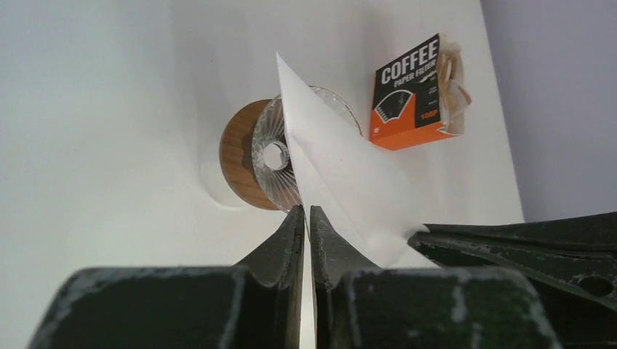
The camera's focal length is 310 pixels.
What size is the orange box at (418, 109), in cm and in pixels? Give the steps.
Real size ≈ 14.3 cm
Opposite edges: (406, 53), (425, 142)
Apparent size = √((425 - 406)² + (142 - 53)²) = 91 px
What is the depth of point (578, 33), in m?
0.634
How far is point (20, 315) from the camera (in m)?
0.290
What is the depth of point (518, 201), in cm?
70.8
